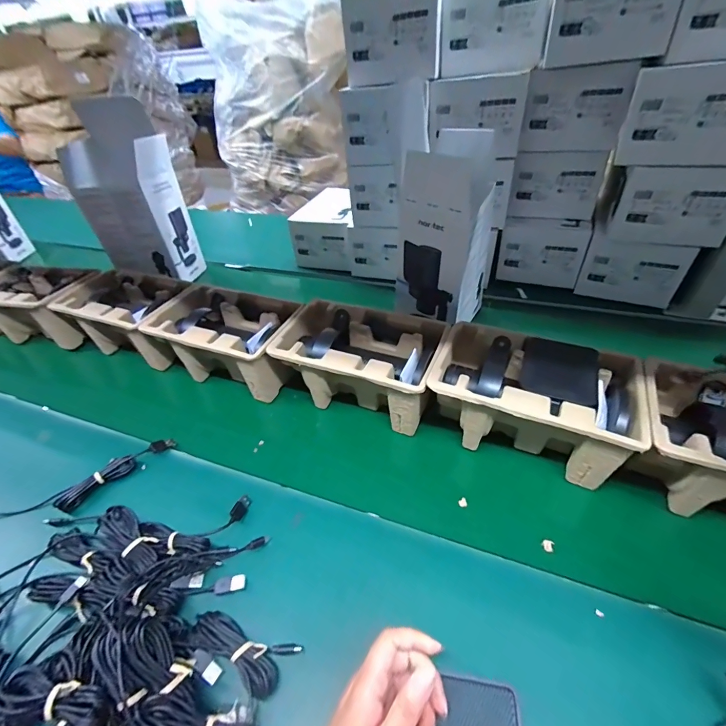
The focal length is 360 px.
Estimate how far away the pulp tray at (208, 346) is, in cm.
59.4
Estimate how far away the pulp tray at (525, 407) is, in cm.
45.7
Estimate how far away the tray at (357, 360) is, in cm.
53.0
